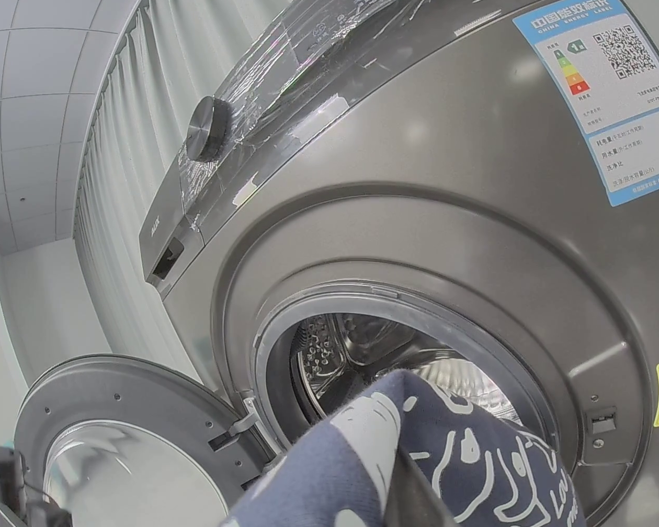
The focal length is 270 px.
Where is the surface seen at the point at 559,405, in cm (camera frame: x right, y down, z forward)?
(14.9, 9.1, 12.4)

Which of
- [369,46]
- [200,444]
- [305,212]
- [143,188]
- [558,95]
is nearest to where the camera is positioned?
[558,95]

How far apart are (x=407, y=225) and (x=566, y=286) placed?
9.9 cm

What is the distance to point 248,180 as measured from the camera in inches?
8.61

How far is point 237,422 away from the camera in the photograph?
0.324m

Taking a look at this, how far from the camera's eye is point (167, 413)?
0.958 ft

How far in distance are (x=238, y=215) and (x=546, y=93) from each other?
0.234 m

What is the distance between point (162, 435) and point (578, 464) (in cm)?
44.6

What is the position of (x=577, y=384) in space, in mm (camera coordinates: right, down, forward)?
(154, 73, 116)

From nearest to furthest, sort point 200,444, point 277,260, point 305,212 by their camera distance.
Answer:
point 305,212
point 277,260
point 200,444

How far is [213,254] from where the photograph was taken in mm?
276

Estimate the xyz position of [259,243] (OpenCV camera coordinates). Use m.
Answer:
(-0.063, -0.018, 0.242)

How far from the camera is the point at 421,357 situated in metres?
0.500

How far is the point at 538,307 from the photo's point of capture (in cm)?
12.6

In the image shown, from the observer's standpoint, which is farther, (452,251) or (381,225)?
(381,225)

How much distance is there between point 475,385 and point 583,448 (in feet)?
1.156

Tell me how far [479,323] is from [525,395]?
0.059m

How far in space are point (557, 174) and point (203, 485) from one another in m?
0.479

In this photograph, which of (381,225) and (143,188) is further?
(143,188)

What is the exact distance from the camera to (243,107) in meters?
0.201

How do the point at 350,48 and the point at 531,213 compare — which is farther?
the point at 350,48

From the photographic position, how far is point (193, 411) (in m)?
0.300

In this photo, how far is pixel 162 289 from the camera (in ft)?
1.274
